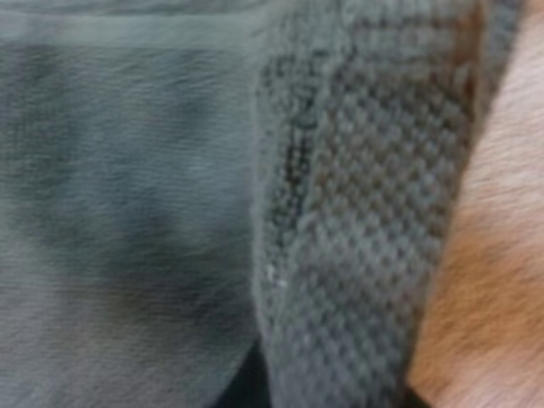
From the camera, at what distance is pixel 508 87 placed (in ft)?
0.495

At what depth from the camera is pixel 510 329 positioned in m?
0.165

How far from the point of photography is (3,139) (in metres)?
0.142

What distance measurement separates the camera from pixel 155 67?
13.7cm

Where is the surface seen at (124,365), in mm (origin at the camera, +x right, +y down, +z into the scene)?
(-44, 44, 151)

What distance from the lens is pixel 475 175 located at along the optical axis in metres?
0.158

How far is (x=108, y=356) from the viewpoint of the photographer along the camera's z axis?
5.94 inches

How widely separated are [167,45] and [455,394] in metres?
0.139

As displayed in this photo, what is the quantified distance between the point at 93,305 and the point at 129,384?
2.6cm

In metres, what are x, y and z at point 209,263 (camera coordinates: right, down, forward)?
(-0.019, 0.015, 0.145)

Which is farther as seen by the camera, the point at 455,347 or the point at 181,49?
the point at 455,347

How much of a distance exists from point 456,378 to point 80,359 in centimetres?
11.7

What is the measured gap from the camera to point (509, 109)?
0.502 feet

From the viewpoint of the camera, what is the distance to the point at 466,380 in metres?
0.169

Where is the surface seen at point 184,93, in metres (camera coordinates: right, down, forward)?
(-0.025, -0.031, 0.137)

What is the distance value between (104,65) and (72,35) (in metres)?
0.011

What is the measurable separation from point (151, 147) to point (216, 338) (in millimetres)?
57

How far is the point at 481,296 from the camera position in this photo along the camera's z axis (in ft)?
0.540
